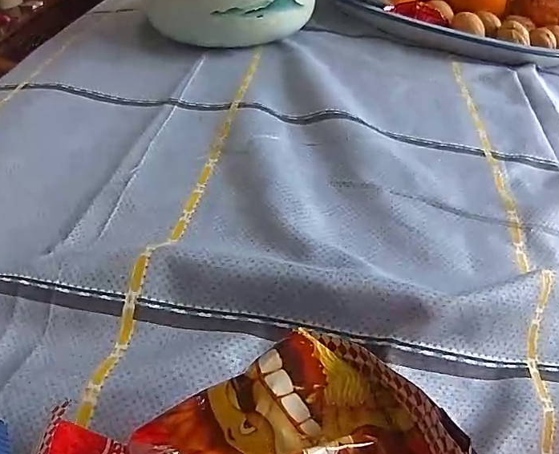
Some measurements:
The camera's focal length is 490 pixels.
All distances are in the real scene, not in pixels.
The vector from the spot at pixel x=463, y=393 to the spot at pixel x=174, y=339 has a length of 102 millimetres.
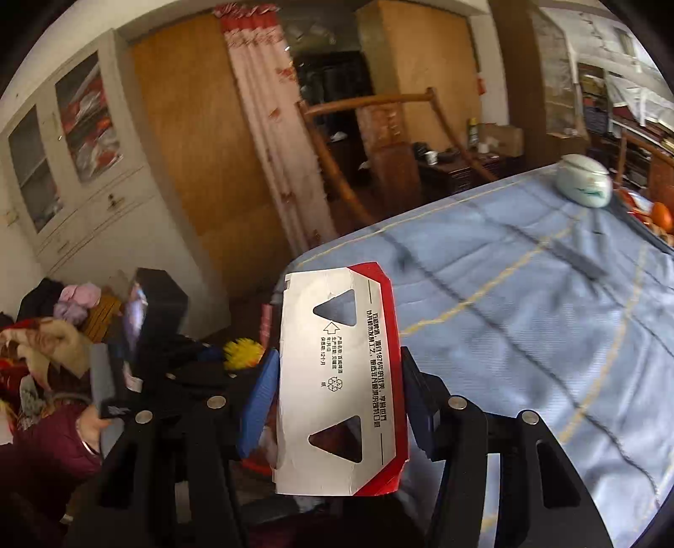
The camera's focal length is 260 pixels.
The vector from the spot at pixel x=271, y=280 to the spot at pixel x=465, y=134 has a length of 2130 millimetres.
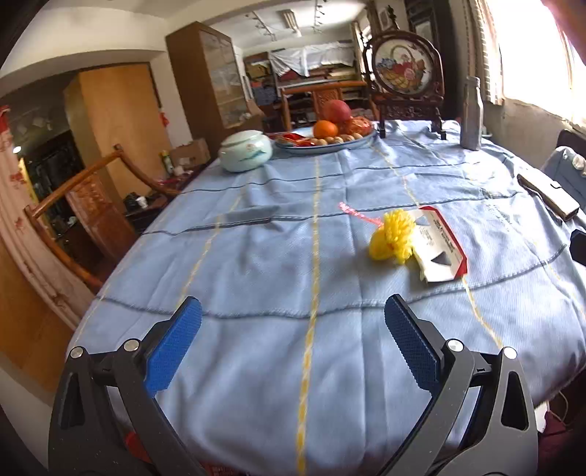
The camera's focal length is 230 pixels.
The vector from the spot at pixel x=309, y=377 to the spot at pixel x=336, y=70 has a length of 5419 millimetres.
